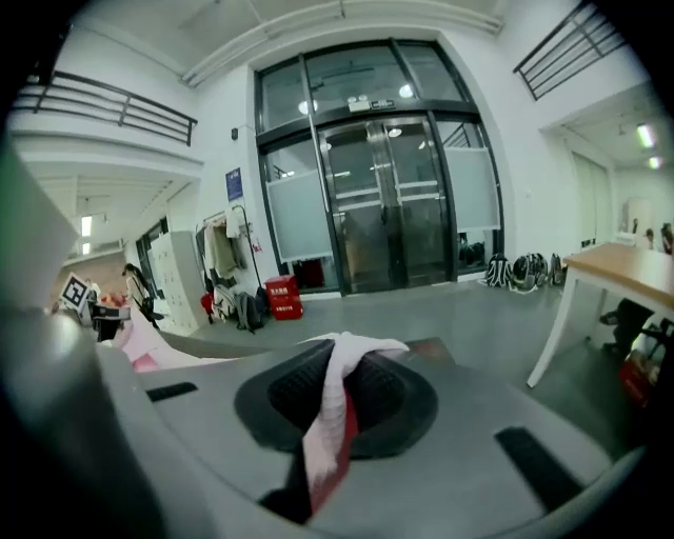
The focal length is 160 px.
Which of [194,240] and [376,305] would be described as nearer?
[376,305]

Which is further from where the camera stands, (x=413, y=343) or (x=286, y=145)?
(x=286, y=145)

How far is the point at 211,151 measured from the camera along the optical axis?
1.833m

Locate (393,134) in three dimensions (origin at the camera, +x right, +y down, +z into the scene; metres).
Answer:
(0.726, -1.750, 1.725)

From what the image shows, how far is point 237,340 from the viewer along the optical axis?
155.0 cm

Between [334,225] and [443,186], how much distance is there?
1593mm

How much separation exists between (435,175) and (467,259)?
51.37 inches

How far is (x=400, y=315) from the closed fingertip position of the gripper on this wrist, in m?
1.709

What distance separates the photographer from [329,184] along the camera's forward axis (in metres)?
2.022

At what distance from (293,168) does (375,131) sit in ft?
4.179

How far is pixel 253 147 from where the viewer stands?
189.9cm

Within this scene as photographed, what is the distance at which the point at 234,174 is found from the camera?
1.866 m

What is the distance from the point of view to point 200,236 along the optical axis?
1704 mm

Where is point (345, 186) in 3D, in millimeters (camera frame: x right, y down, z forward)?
(89, -1035, 2000)

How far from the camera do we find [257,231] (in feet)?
6.564

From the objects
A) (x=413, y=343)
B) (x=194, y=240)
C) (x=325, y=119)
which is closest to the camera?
(x=413, y=343)

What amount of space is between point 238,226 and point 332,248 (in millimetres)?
1292

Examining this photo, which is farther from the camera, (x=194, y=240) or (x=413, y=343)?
(x=194, y=240)

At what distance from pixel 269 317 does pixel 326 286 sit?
95.6cm

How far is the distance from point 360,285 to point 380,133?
2.160m

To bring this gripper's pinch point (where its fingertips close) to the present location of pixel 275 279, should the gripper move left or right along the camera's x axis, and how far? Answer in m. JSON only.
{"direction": "left", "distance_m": 0.779}

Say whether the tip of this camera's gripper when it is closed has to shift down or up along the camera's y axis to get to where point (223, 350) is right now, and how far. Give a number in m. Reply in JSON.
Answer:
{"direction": "down", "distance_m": 0.126}

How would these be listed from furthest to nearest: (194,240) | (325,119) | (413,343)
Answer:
(194,240) > (325,119) > (413,343)

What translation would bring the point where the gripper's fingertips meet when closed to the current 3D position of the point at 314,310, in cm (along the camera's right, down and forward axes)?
(-32.6, 56.0, 194.8)

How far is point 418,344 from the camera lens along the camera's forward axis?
0.718 feet

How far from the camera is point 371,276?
2217mm

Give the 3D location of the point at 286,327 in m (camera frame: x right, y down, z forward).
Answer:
(-0.606, 0.740, 1.715)
